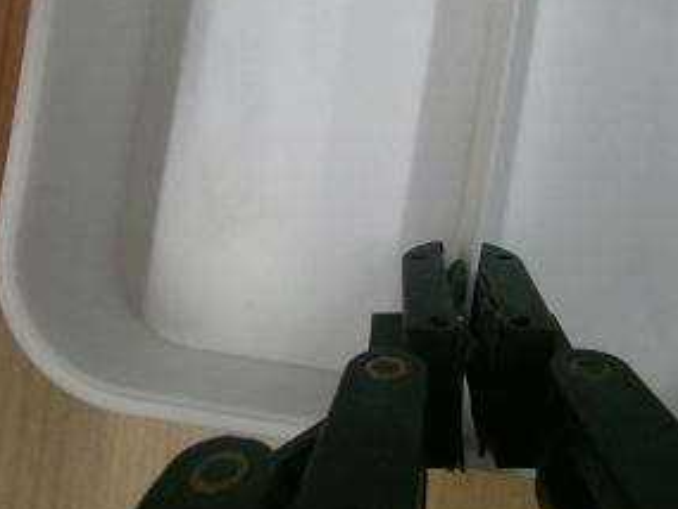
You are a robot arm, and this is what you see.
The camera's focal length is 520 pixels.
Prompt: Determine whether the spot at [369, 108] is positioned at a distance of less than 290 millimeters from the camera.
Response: Yes.

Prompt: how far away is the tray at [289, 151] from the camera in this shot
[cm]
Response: 12.9 centimeters.

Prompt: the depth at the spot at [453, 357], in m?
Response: 0.076 meters.

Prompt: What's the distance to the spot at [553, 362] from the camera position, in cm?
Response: 6.9 centimeters.

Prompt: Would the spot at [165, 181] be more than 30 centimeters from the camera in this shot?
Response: No.

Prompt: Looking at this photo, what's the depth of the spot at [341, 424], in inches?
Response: 2.4 inches.

